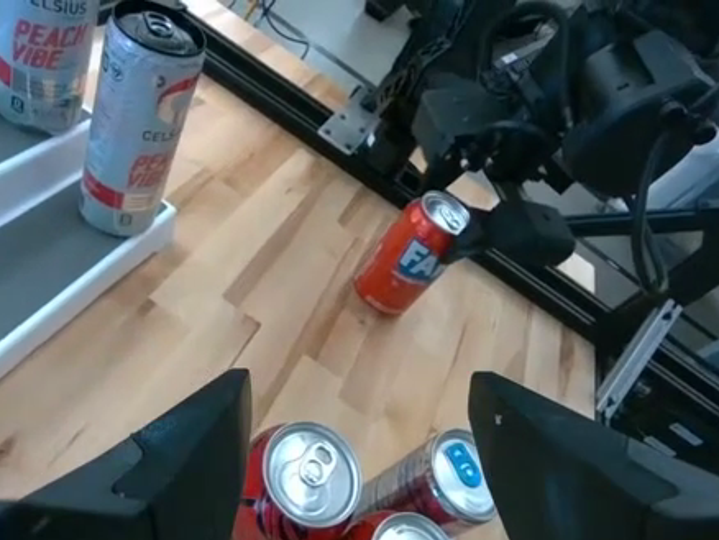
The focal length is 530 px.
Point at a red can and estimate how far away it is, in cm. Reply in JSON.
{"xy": [401, 270], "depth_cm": 47.7}
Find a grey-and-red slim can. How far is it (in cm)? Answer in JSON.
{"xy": [153, 56], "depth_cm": 29.5}
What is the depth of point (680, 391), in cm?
66.8
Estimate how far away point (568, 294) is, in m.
0.691
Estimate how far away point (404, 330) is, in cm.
53.7
